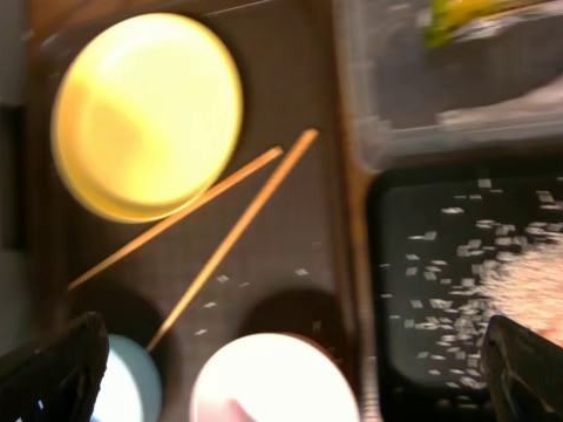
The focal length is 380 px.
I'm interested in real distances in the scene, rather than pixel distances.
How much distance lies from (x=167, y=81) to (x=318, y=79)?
13.9 cm

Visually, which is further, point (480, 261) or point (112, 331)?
point (112, 331)

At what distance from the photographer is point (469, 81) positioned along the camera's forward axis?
0.930 ft

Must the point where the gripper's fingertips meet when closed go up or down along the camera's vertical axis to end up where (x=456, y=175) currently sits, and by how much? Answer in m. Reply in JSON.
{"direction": "up", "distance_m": 0.061}

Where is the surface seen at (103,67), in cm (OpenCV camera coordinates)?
(-16.5, -13.4, 35.5)

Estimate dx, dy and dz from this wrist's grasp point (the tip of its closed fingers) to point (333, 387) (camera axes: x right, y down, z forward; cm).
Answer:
(3.5, 9.2, 17.6)

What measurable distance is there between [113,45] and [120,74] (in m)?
0.03

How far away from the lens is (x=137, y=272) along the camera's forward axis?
35.0cm

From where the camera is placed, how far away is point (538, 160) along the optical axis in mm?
268

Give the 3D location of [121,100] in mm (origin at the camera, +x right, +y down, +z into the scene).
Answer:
(-151, -104, 360)

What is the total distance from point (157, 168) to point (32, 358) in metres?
0.29

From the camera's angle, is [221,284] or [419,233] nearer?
[419,233]

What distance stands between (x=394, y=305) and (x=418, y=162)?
0.11m

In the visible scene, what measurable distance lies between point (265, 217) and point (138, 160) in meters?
0.13

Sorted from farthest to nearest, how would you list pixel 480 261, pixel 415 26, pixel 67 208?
pixel 67 208 > pixel 415 26 > pixel 480 261

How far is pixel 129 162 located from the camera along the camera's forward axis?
356mm

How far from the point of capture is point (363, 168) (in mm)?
302

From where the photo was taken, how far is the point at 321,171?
0.31 metres

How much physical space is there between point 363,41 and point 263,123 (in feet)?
0.34

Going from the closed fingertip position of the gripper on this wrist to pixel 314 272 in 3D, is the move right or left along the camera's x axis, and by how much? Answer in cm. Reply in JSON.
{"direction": "right", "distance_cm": 2.5}

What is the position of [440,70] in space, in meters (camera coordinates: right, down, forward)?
(0.123, -0.108, 0.290)

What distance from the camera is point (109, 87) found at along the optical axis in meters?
0.36

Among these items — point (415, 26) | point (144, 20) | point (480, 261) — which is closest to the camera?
point (480, 261)

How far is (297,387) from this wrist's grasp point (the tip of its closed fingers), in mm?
237

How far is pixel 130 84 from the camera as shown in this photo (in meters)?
0.36

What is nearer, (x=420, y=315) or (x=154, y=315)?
(x=420, y=315)

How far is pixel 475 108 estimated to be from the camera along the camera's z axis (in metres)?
0.28
